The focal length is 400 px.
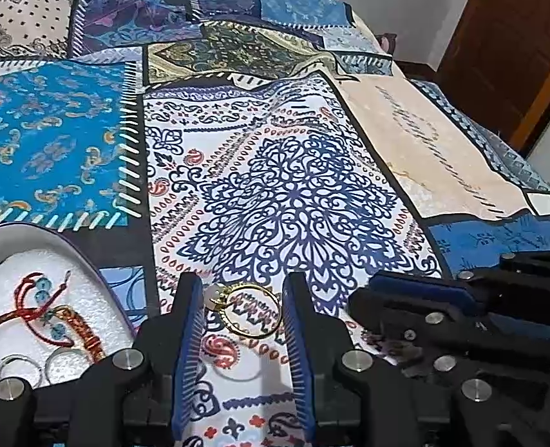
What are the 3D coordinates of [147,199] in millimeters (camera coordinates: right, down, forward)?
(-82, -15, 246)

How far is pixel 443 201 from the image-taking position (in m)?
0.26

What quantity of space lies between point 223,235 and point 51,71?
0.896 feet

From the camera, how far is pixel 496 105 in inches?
68.13

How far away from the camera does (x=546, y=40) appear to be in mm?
1355

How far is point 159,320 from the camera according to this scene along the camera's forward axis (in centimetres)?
9.7

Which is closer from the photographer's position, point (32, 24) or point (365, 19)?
point (32, 24)

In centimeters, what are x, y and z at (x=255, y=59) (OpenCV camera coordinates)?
(-2.2, -19.7, 44.9)

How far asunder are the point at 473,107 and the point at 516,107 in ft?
1.04

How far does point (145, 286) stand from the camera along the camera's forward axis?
20.4cm

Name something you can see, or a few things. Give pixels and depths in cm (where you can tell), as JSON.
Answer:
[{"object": "gold hoop", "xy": [252, 311]}, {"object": "heart-shaped tin", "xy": [40, 260], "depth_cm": 17.1}]

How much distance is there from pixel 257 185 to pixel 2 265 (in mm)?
154

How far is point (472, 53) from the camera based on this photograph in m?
1.83

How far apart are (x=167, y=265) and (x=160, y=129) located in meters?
0.12

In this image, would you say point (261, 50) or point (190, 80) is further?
point (261, 50)

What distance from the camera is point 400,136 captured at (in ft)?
1.14

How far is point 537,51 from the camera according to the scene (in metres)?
1.42
